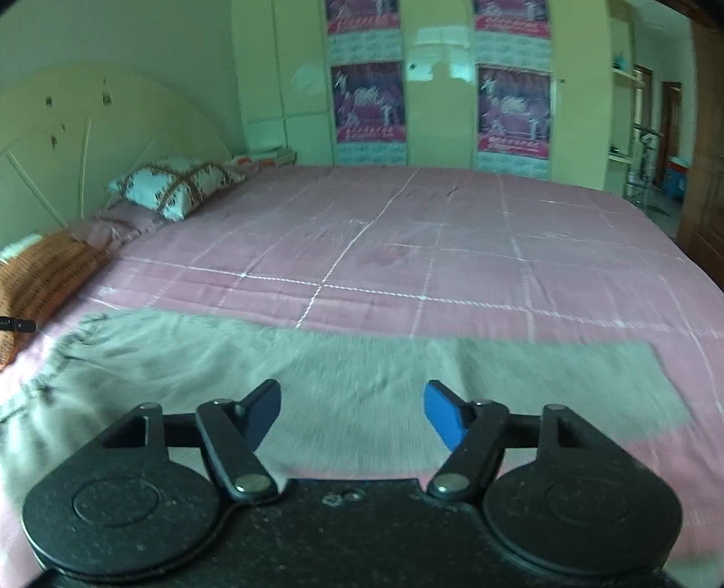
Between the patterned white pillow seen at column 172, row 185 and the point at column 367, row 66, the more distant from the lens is the point at column 367, row 66.
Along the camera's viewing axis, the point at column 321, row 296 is 485 mm out.
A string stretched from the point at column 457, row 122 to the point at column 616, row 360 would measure 1525 mm.
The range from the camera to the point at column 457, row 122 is 1456 mm.
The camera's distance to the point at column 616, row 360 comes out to 318 mm.
